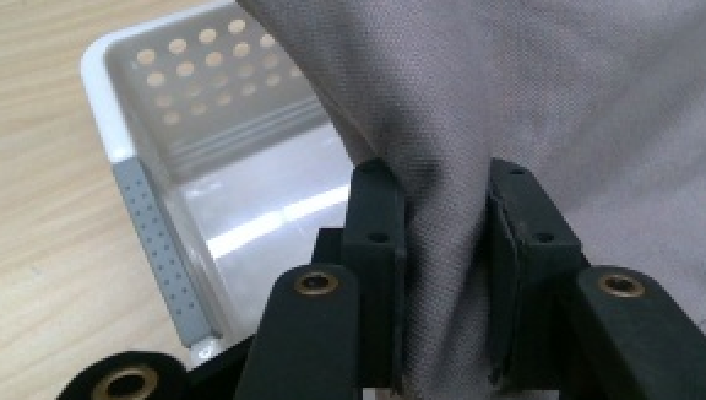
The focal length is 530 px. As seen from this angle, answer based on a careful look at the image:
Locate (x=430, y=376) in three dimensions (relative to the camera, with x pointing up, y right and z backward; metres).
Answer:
(-0.029, 0.013, -0.088)

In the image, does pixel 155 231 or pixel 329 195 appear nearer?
pixel 155 231

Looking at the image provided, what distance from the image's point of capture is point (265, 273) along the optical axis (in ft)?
0.922

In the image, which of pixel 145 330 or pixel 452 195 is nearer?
pixel 452 195

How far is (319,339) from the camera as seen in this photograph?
0.062m

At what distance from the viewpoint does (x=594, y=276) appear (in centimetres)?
7.1

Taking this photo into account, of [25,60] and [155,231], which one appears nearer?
[155,231]

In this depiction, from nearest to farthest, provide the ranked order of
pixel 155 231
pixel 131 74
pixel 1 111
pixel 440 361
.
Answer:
pixel 440 361 → pixel 155 231 → pixel 131 74 → pixel 1 111

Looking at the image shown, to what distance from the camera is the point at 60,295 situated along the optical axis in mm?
272

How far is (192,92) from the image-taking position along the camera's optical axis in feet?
0.932

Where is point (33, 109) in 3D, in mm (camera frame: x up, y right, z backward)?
(53, -184, -318)

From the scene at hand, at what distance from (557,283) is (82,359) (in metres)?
0.248

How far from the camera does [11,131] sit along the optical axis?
1.021 ft

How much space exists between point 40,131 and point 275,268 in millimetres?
158

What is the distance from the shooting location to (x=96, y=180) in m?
0.300

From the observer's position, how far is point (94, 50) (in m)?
0.235

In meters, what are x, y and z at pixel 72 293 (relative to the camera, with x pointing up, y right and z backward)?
(-0.045, -0.136, -0.273)

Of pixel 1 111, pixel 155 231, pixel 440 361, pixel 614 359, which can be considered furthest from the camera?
pixel 1 111

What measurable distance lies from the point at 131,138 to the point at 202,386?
173 mm

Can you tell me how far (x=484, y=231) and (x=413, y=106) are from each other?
26 millimetres

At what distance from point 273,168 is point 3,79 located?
17.0 centimetres

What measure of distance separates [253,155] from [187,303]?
0.134 metres

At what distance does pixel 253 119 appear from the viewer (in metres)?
0.316
